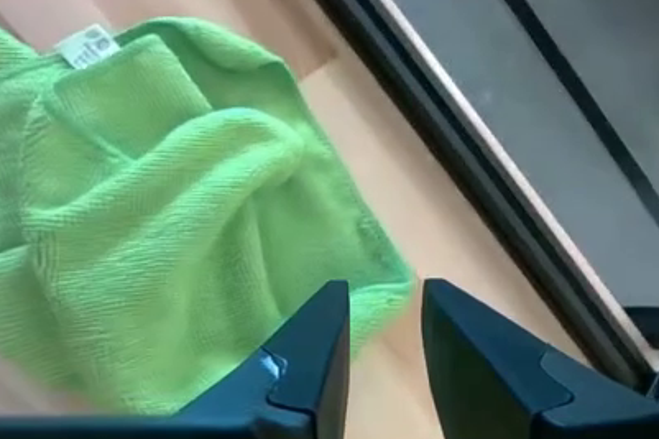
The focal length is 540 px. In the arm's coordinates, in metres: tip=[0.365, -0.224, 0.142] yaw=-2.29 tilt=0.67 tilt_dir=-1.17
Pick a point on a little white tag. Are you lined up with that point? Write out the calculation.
Little white tag: at (89, 46)
Going straight down, the gripper lands at: (265, 329)
Error right in the image ≈ -0.083 m
Error up in the image ≈ 0.113 m
Image right, in the arm's axes = (cos(yaw), sin(yaw)) = (cos(-2.29), sin(-2.29)) = (-0.659, -0.752)
Image up, in the arm's axes = (-sin(yaw), cos(yaw)) = (0.752, -0.659)
Move = error right * image right + error up * image up = -0.083 * (-0.659, -0.752) + 0.113 * (0.752, -0.659) = (0.140, -0.012) m
Goal = tip + move = (0.365, -0.224) + (0.140, -0.012) = (0.505, -0.236) m
Length of the move = sqrt(0.140^2 + (-0.012)^2) = 0.141 m
Lined up (within 0.02 m)? 0.141 >= 0.02, so no
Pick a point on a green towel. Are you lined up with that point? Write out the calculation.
Green towel: at (122, 212)
Going straight down, the gripper lands at: (265, 329)
Error right in the image ≈ -0.063 m
Error up in the image ≈ 0.040 m
Image right, in the arm's axes = (cos(yaw), sin(yaw)) = (cos(-2.29), sin(-2.29)) = (-0.659, -0.752)
Image up, in the arm's axes = (-sin(yaw), cos(yaw)) = (0.752, -0.659)
Move = error right * image right + error up * image up = -0.063 * (-0.659, -0.752) + 0.040 * (0.752, -0.659) = (0.072, 0.021) m
Goal = tip + move = (0.365, -0.224) + (0.072, 0.021) = (0.437, -0.203) m
Length of the move = sqrt(0.072^2 + 0.021^2) = 0.075 m
Lined up (within 0.02 m)? 0.075 >= 0.02, so no
